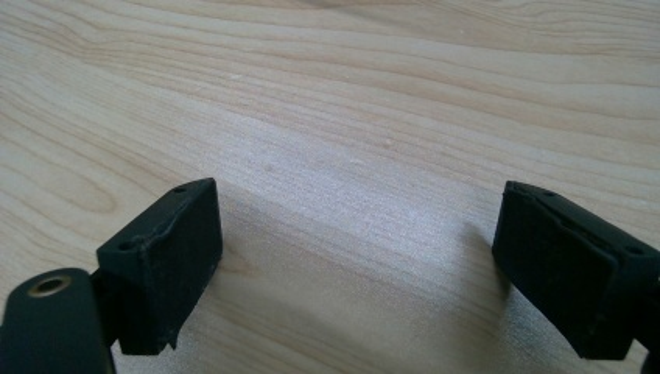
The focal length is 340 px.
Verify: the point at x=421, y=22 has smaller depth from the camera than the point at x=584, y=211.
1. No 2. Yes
1
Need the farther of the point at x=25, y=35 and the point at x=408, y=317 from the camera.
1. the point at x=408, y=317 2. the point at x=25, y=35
2
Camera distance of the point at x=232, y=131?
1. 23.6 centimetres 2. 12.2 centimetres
2
